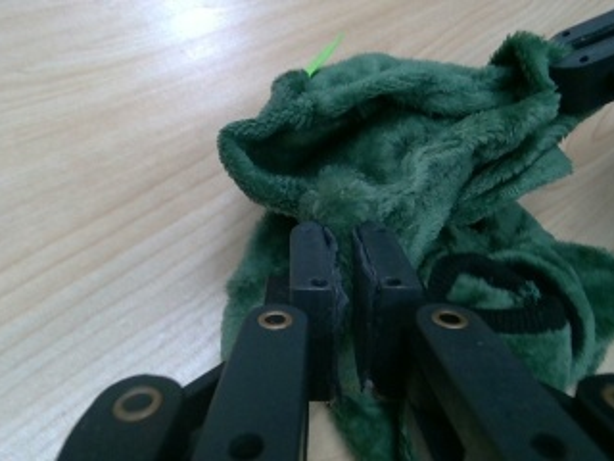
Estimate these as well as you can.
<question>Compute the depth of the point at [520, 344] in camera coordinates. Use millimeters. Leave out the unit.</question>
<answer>145</answer>
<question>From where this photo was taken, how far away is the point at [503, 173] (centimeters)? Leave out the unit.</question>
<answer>15</answer>
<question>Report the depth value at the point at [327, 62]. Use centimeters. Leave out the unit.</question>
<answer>26</answer>
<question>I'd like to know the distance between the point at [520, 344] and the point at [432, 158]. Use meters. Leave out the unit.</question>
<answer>0.08</answer>
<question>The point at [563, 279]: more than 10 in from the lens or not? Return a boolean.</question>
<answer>False</answer>
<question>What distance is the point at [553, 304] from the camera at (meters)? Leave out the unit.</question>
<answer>0.15</answer>
